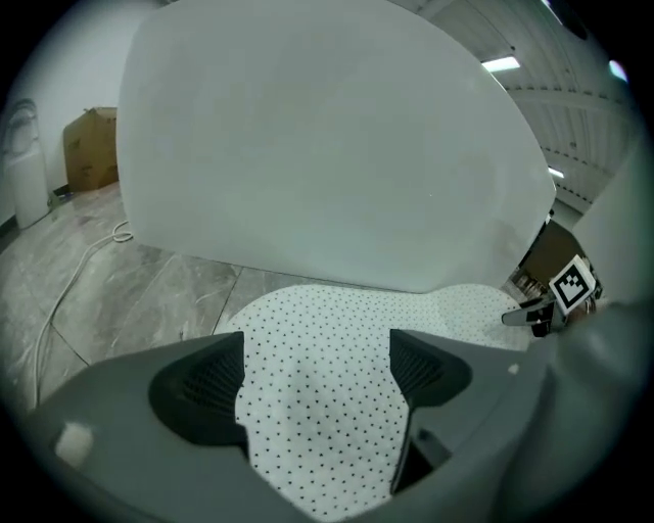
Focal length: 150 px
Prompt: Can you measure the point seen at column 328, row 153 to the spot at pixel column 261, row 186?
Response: 12.7 cm

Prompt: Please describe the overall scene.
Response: A wide-angle view shows a gripper with dark fingers holding or pressing a white cloth with small dark dots near a large, smooth white surface. A grey tiled floor with a pale cord or hose lies to the left, along with a cardboard box and a white container. Ceiling lights and a square black-and-white marker are visible on the right.

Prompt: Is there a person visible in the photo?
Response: No, no person is visible in the photo.

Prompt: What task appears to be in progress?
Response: The gripper appears to be using a dotted white cloth to wipe a large white surface.

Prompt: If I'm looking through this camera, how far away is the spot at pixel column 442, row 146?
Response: 19.7 cm

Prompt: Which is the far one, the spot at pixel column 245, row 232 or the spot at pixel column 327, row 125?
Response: the spot at pixel column 245, row 232

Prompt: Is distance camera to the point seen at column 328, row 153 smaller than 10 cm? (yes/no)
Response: no

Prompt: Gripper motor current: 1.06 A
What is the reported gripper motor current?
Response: 1.06 A

